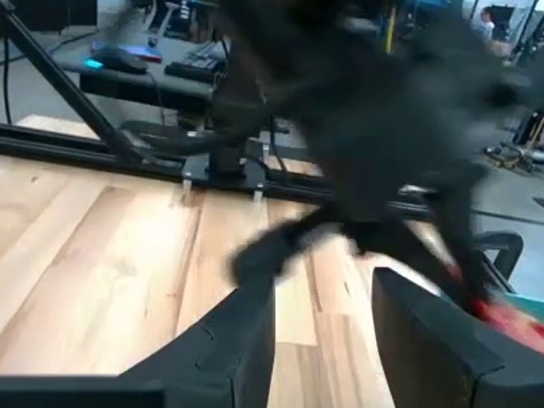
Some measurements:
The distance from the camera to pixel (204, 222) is 59 cm.
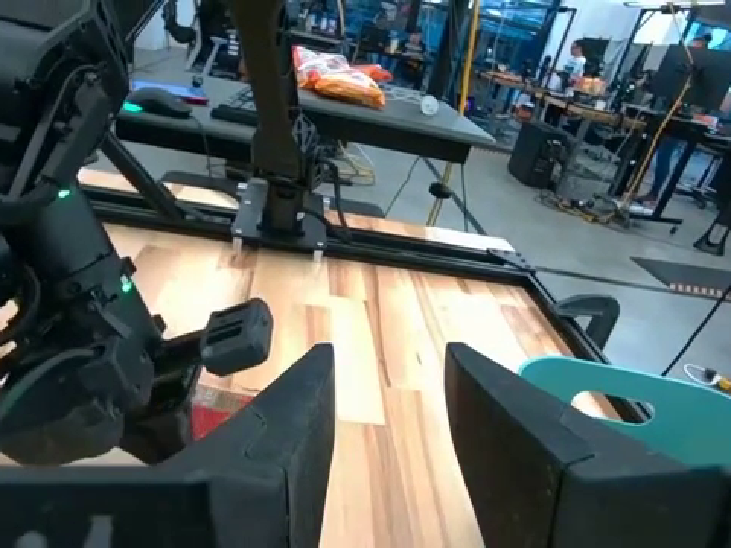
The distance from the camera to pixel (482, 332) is 60 cm.
